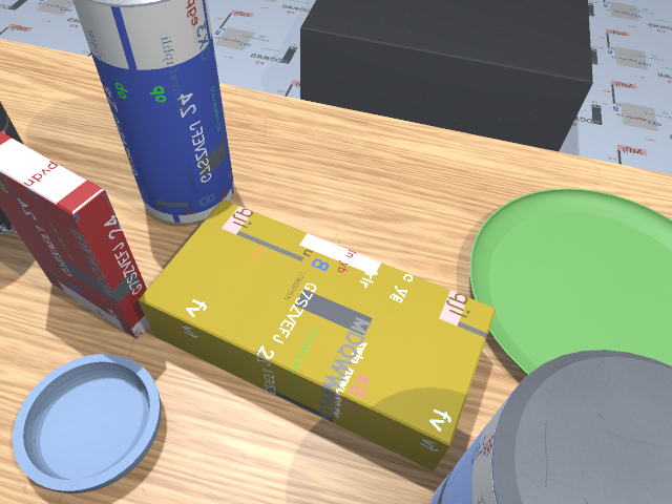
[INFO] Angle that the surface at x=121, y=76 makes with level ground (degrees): 90
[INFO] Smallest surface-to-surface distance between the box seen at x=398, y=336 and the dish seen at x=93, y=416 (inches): 0.7
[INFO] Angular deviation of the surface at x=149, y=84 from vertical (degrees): 0
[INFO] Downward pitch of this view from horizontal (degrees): 52
